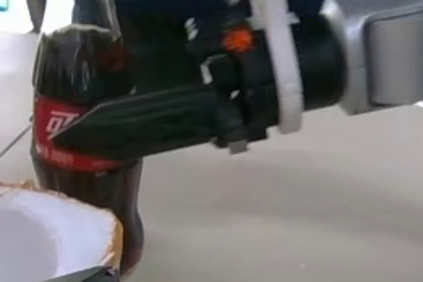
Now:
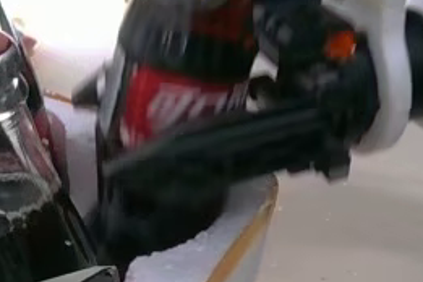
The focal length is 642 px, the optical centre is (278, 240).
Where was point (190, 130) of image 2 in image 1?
moved
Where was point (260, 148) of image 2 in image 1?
moved
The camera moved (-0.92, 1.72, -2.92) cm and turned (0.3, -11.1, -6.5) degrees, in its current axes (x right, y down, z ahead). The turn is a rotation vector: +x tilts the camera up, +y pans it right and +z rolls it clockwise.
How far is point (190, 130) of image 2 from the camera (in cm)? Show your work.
In image 1: it moved, so can't triangulate
Depth by eye ~ 22.1 cm
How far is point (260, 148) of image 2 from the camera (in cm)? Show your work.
In image 1: it moved, so can't triangulate
Depth by eye ~ 22.7 cm
